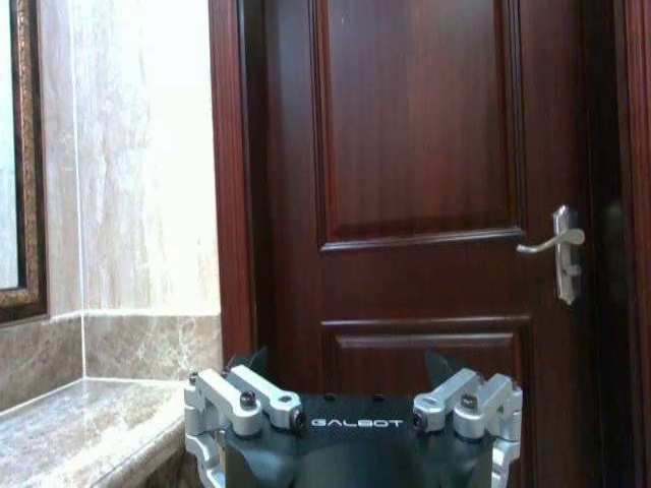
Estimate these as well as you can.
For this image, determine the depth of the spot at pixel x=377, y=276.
It's 28.3 in away.
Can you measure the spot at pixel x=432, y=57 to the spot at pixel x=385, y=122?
Looks like 5.5 in.
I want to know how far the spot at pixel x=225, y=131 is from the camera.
Approximately 27.5 in.
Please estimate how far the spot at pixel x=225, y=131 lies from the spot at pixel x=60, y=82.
It's about 17.5 in.
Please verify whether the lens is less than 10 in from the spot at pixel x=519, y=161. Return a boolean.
False
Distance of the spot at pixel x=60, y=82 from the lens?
30.9 in from the camera.
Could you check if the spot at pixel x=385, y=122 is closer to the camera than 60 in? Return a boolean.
True
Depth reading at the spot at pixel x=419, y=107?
The camera is 27.5 in from the spot at pixel x=419, y=107.
